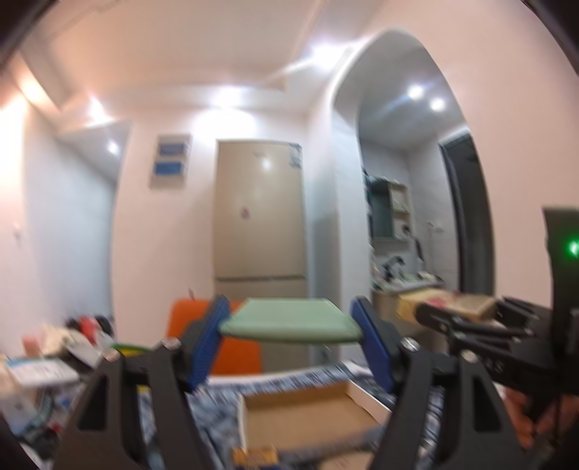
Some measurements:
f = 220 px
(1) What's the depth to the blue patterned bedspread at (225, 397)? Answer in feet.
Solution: The camera is 1.3 ft from the blue patterned bedspread at (225, 397).
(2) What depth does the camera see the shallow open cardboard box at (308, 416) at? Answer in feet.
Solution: 1.1 ft, roughly.
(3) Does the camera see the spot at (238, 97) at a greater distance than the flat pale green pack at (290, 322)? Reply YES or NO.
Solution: YES
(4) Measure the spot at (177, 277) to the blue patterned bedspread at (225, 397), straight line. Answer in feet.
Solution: Roughly 4.3 ft.
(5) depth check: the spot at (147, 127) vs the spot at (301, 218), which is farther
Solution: The spot at (147, 127) sits farther back.
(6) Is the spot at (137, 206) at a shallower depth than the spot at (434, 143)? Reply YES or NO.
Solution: YES
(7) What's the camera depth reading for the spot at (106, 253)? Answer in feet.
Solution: I'd say 8.3 ft.
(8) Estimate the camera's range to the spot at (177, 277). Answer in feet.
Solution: Approximately 4.9 ft.
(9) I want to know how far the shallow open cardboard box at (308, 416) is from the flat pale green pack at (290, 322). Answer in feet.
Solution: Somewhere around 1.2 ft.
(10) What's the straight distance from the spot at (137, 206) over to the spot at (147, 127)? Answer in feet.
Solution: I'd say 2.5 ft.
